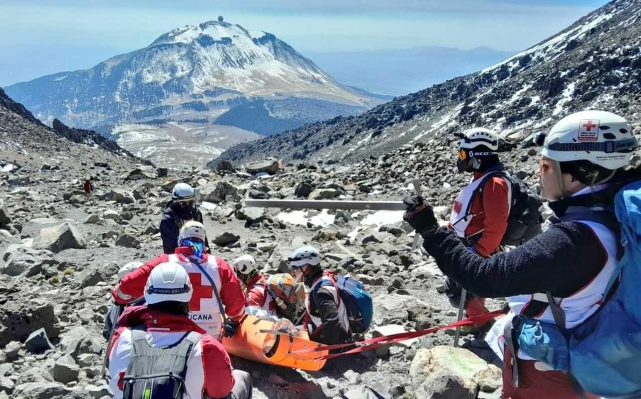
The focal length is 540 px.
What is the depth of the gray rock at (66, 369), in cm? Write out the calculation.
Endpoints: (66, 354), (66, 383)
True size ≈ 30.3 cm
Apparent size = 383 - 354 = 29 px
Depth = focal length × true size / apparent size = 540 × 30.3 / 29 = 564.2 cm
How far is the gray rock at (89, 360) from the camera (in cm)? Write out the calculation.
Endpoints: (77, 360), (100, 358)
True size ≈ 25.3 cm
Apparent size = √((100 - 77)² + (360 - 358)²) = 23 px
Depth = focal length × true size / apparent size = 540 × 25.3 / 23 = 594.0 cm
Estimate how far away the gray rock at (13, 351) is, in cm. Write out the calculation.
Endpoints: (12, 341), (12, 360)
True size ≈ 21.6 cm
Apparent size = 360 - 341 = 19 px
Depth = focal length × true size / apparent size = 540 × 21.6 / 19 = 613.9 cm
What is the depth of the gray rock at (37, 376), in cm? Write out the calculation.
Endpoints: (16, 381), (53, 379)
True size ≈ 37.6 cm
Apparent size = √((53 - 16)² + (381 - 379)²) = 37 px
Depth = focal length × true size / apparent size = 540 × 37.6 / 37 = 548.8 cm
